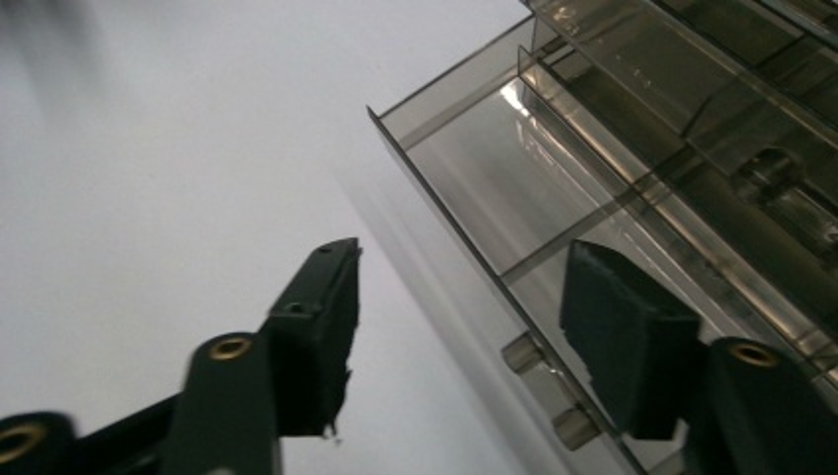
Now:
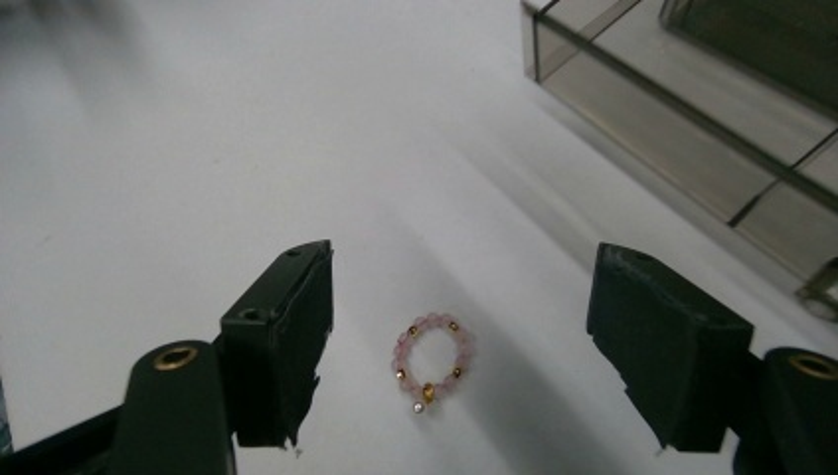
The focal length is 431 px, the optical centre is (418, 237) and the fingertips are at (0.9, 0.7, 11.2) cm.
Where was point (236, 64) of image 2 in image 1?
[179, 84]
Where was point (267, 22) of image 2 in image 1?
[212, 47]
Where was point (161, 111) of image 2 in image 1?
[109, 121]
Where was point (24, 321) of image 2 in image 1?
out of view
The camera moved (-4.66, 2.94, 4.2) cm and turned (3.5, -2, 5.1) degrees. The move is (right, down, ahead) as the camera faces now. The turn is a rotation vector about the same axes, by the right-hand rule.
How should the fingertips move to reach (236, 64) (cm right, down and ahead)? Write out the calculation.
Same point in image 1: (179, 84)
Lens distortion: small
With the camera's turn undone = (179, 84) rotated by (-3.5, 2, -5.1) degrees = (191, 136)
Disparity in y = 136 - 64 = 72 px
Pixels from centre = 136 - 237 = -101 px
Depth = (focal length * move down - pixels from centre * move ahead) / disparity = (431 * 2.94 - (-101) * 4.2) / 72 = (1267.14 - (-424.2)) / 72 = 1691.34 / 72 = 23.5 cm
Right of the camera = (x - centre x) * depth / focal length = (236 - 418) * 23.5 / 431 = -9.9 cm
Down from the camera = (y - centre y) * depth / focal length = (64 - 237) * 23.5 / 431 = -9.4 cm
From the fingertips = (right, down, depth) - fingertips = (-9.9, -9.4, 23.5) - (0.9, 0.7, 11.2) = (-10.8, -10.1, 12.3) cm
Would the fingertips close on that exact spot? no
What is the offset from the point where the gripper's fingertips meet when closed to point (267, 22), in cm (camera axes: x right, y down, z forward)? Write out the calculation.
Same point in image 1: (212, 47)
Lens distortion: small
With the camera's turn undone = (212, 47) rotated by (-3.5, 2, -5.1) degrees = (220, 98)
Disparity in y = 98 - 22 = 76 px
Pixels from centre = 98 - 237 = -139 px
Depth = (focal length * move down - pixels from centre * move ahead) / disparity = (431 * 2.94 - (-139) * 4.2) / 76 = (1267.14 - (-583.8)) / 76 = 1850.94 / 76 = 24.4 cm
Right of the camera = (x - centre x) * depth / focal length = (267 - 418) * 24.4 / 431 = -8.5 cm
Down from the camera = (y - centre y) * depth / focal length = (22 - 237) * 24.4 / 431 = -12.2 cm
From the fingertips = (right, down, depth) - fingertips = (-8.5, -12.2, 24.4) - (0.9, 0.7, 11.2) = (-9.4, -12.9, 13.2) cm
Would the fingertips close on that exact spot? no
